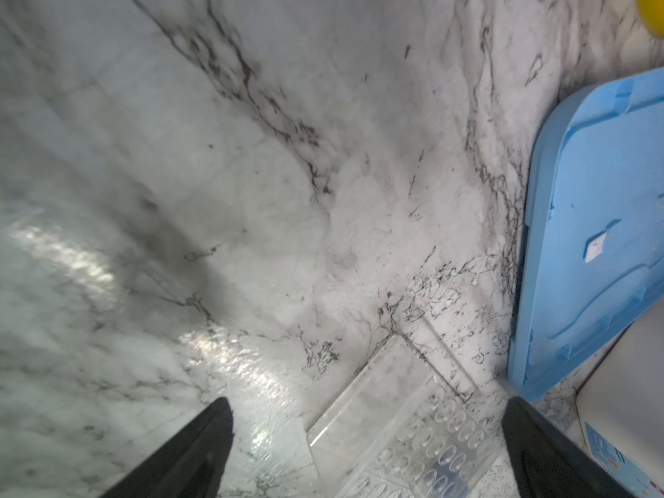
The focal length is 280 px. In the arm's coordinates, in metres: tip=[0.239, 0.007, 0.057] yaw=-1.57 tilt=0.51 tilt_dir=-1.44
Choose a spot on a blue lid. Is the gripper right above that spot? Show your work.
Blue lid: at (638, 144)
Where the gripper would land: (311, 326)
Error right in the picture ≈ 0.270 m
Error up in the picture ≈ 0.075 m
Picture right, in the arm's axes = (cos(yaw), sin(yaw)) = (cos(-1.57), sin(-1.57)) = (0.001, -1.000)
Picture up, in the arm's axes = (-sin(yaw), cos(yaw)) = (1.000, 0.001)
Move = error right × picture right + error up × picture up = 0.270 × (0.001, -1.000) + 0.075 × (1.000, 0.001) = (0.075, -0.270) m
Target = tip + move = (0.239, 0.007) + (0.075, -0.270) = (0.314, -0.263) m
Length of the move = √(0.075² + (-0.270)²) = 0.280 m
Lined up (within 0.02 m)? 0.280 ≥ 0.02, so no
